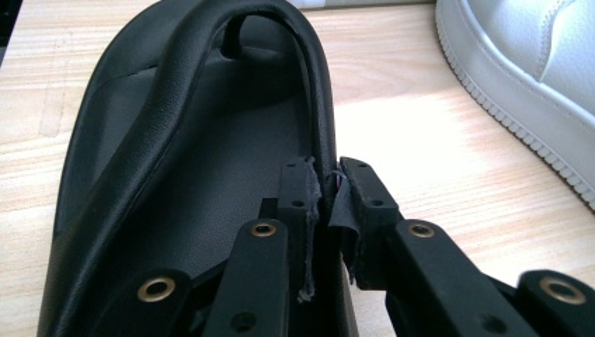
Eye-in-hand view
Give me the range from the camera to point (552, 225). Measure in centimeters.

15.2 centimeters

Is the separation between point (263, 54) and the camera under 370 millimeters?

Yes

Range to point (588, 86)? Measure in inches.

5.8 inches

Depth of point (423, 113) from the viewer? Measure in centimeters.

18.5 centimeters

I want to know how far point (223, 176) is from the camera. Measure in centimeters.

13.5 centimeters

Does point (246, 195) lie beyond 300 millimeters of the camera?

No

